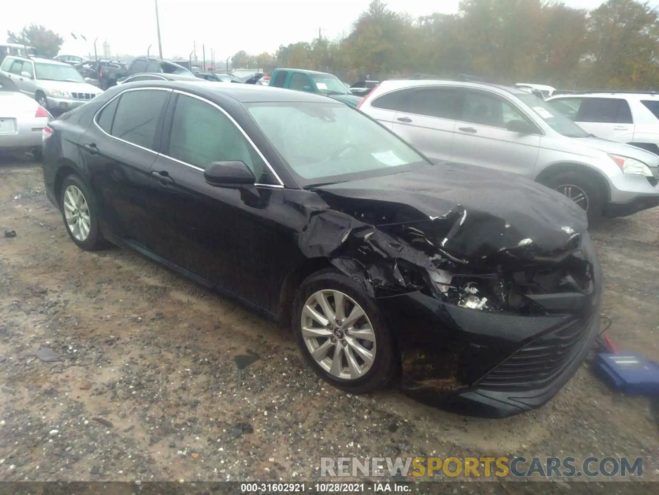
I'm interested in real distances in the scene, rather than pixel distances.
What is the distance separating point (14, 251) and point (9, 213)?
56.7 inches

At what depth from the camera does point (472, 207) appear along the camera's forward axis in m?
2.78

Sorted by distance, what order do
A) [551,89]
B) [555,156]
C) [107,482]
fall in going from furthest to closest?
[551,89] → [555,156] → [107,482]

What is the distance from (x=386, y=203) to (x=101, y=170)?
2780 mm

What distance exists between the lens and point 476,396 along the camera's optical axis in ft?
8.37

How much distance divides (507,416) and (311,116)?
247 centimetres

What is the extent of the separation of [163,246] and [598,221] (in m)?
5.90

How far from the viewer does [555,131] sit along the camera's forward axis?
648cm

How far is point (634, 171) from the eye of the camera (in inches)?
247

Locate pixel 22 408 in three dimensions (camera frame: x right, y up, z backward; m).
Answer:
(-1.69, -0.89, -2.79)

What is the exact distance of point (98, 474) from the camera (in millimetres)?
2379

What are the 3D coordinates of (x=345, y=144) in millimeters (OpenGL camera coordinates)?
(115, 759, -3717)

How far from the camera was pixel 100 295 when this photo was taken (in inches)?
164

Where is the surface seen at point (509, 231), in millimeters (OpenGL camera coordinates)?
(941, 85, -2645)

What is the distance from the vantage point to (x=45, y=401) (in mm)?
2863

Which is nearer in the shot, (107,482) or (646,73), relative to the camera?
(107,482)

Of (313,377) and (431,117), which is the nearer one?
(313,377)

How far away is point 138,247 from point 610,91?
9.12 meters

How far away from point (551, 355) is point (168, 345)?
2.42 metres

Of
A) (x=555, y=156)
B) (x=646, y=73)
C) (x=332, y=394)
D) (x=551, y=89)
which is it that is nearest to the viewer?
(x=332, y=394)

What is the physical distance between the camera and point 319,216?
2924mm

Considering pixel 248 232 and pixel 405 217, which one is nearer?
pixel 405 217

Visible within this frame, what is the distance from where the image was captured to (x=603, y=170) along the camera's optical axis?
6238mm
